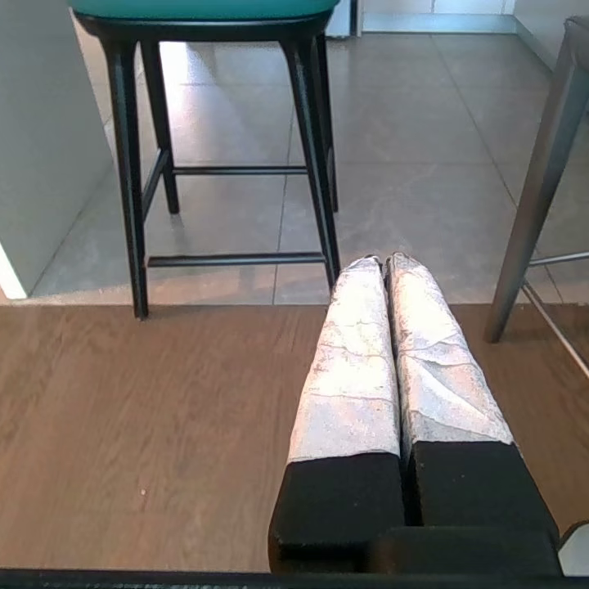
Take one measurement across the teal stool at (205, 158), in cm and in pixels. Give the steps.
Actual size ≈ 35.9 cm
Endpoints: (117, 159), (333, 157)
Apparent size = √((333 - 117)² + (159 - 157)²) = 216 px
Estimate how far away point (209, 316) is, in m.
1.090
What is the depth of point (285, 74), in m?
2.102
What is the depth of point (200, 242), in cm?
127.2
